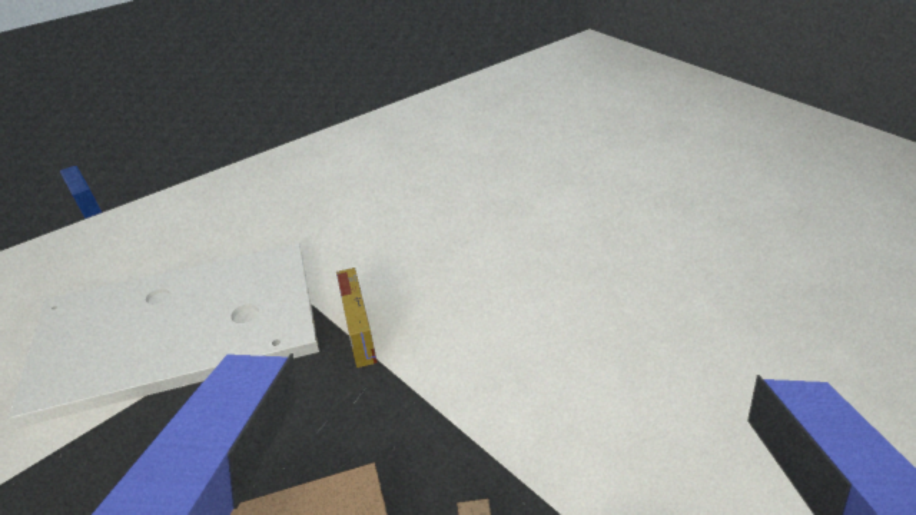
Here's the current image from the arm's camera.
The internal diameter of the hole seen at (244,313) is 22 mm.
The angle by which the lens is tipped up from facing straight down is 50 degrees.
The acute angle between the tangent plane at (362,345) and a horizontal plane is 90 degrees.
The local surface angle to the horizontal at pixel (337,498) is 0 degrees.
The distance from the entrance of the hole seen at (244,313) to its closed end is 6 mm.
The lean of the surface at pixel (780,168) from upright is 90 degrees.
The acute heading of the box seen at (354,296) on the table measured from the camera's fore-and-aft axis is 14 degrees.
